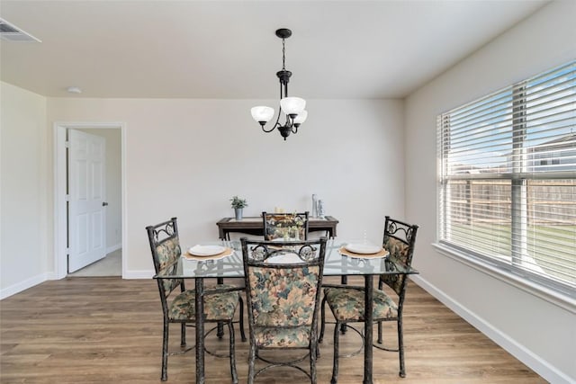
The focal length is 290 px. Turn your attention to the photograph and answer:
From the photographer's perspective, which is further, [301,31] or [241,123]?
[241,123]

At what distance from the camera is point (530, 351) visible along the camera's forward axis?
6.59ft

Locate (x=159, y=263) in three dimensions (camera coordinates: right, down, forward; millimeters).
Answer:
(-904, 508, 2016)

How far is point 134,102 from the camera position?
3.90 m

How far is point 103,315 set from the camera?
2.86 m

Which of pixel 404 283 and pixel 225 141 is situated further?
pixel 225 141

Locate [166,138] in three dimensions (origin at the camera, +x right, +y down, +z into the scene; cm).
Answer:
(-168, -73, 395)

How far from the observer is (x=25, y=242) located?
3.58 meters

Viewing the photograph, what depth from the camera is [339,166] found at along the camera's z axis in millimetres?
4051

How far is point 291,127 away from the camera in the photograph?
7.73ft

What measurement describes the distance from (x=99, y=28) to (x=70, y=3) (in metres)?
0.28

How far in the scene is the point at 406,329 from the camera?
2.53m

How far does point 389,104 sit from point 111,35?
3.36 metres

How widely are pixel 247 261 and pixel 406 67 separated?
2.57 m

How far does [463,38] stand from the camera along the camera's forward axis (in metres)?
2.32

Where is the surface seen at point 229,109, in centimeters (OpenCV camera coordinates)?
(-81, -115, 397)

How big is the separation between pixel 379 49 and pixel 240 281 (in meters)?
2.87

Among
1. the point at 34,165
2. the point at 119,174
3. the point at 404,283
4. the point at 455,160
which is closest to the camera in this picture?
the point at 404,283

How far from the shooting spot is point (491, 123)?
2.45 m

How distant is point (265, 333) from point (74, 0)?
2.39m

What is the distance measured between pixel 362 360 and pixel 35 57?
12.5 feet

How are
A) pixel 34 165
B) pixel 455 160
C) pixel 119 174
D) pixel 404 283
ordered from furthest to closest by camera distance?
pixel 119 174, pixel 34 165, pixel 455 160, pixel 404 283
